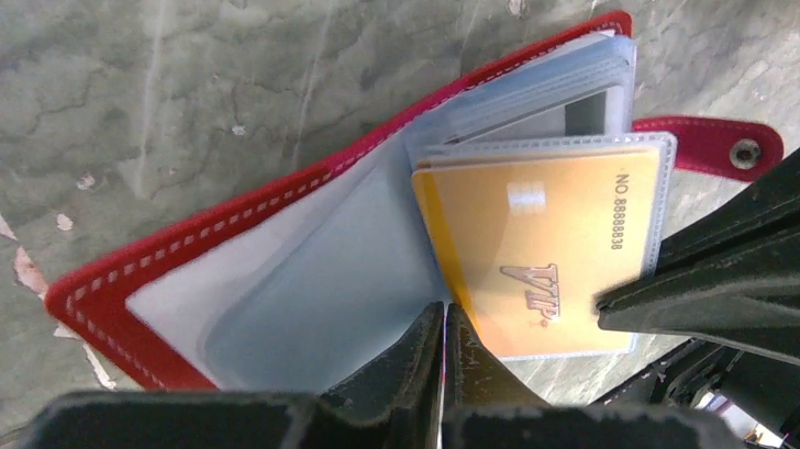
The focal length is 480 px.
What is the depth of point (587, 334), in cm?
14.9
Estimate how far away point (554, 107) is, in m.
0.124
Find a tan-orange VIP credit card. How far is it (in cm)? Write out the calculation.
Position in the image: (539, 221)
Opposite edges: (439, 262), (649, 246)
Size in the image = sqrt((649 - 439)**2 + (262 - 246)**2) = 211 px
Actual size ~ 5.6 cm
Distance from the camera = focal length * actual size / size in the image = 480 * 5.6 / 211 = 12.7 cm
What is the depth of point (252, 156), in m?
0.103
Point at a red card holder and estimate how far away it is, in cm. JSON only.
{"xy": [266, 293], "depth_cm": 11.9}
